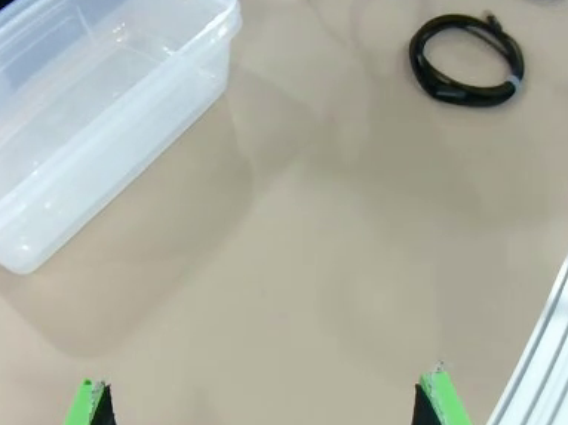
[request] What's the depth of the surface at x=178, y=86 in this frame? Report lengths in cm. Number only.
[reply] 45.5
[request] Guess how far the surface at x=398, y=326 is from the lens. Report lengths in cm. Number only.
[reply] 43.0
[request] Could you figure out which of the surface at x=258, y=264 and the surface at x=43, y=203 is farther away?
[reply] surface at x=258, y=264
[request] The surface at x=384, y=405 or the surface at x=408, y=54: which one is farther away from the camera?
[reply] surface at x=408, y=54
[request] What's the distance from my viewpoint to the surface at x=166, y=14? Report lengths in cm. Number only.
[reply] 54.0
[request] Between the surface at x=384, y=405 and the surface at x=178, y=86, what's the distance? Report lengths in cm. Number only.
[reply] 31.7
